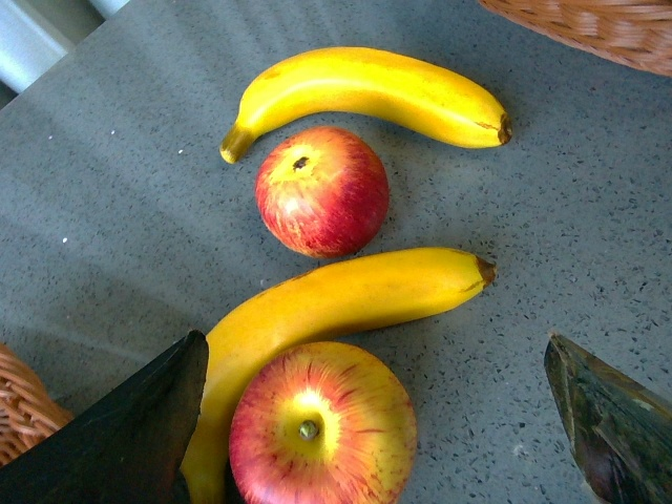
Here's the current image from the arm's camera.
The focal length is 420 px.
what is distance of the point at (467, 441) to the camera 194 millimeters.
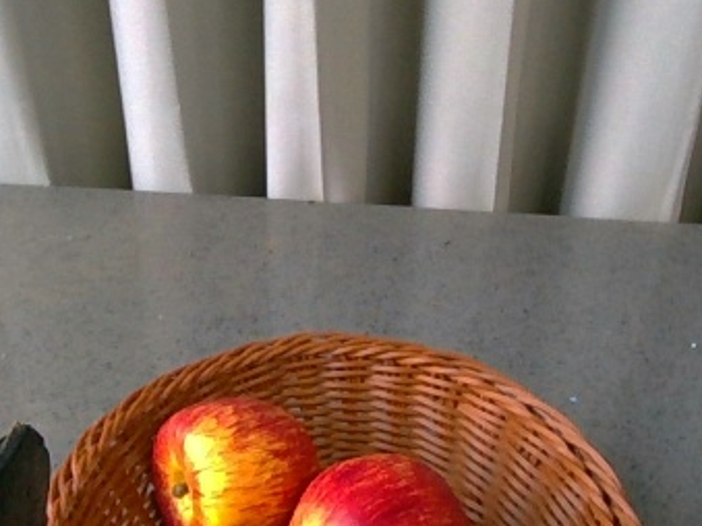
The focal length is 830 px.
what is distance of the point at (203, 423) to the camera 335 millimeters.
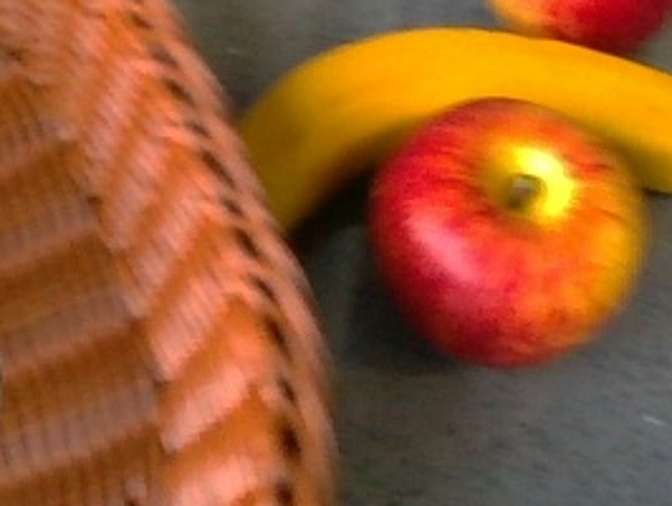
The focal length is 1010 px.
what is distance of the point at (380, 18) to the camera 370 millimeters.
